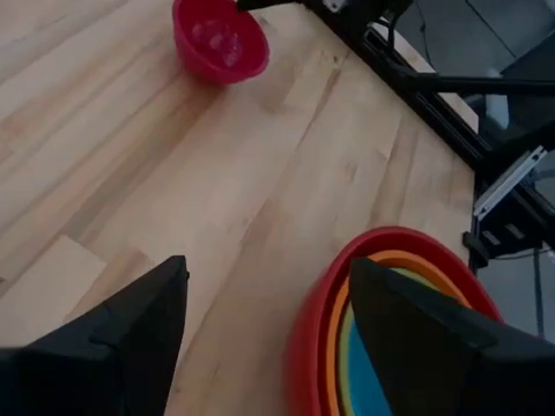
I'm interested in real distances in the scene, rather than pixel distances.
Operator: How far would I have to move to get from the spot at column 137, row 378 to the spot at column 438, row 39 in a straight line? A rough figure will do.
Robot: 3654 millimetres
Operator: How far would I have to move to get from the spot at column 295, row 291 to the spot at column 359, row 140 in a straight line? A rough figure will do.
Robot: 274 millimetres
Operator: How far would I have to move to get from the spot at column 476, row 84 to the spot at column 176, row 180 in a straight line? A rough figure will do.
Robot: 528 millimetres
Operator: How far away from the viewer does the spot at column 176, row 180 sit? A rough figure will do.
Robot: 356 millimetres
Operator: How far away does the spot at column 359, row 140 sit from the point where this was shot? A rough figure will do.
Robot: 563 millimetres
